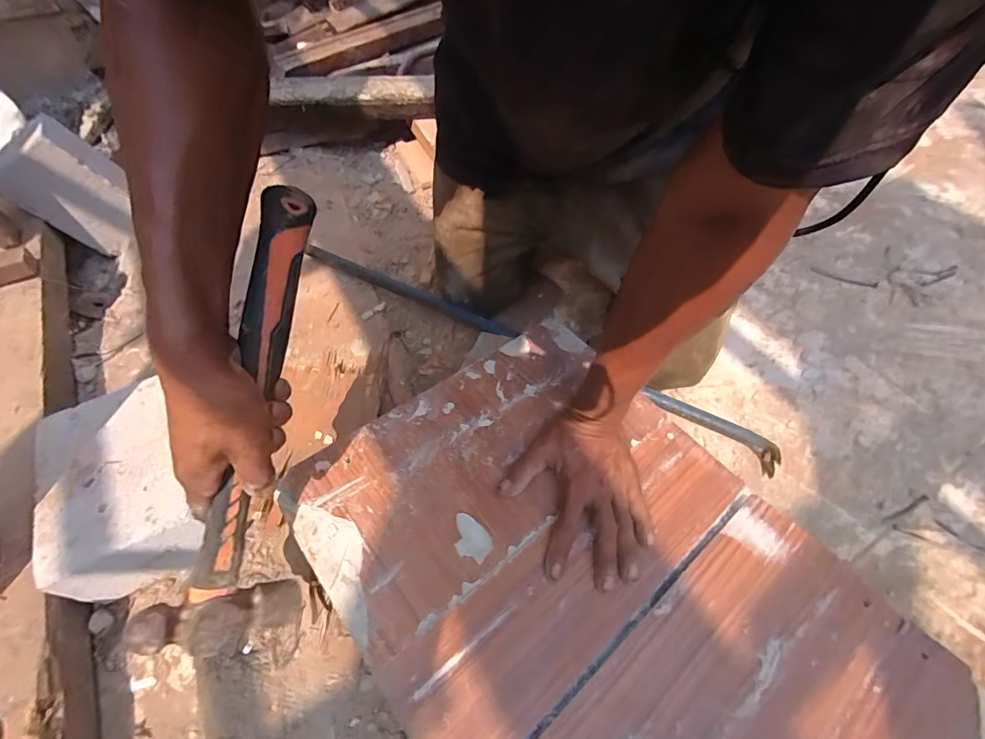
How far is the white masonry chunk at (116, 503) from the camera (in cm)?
49.9
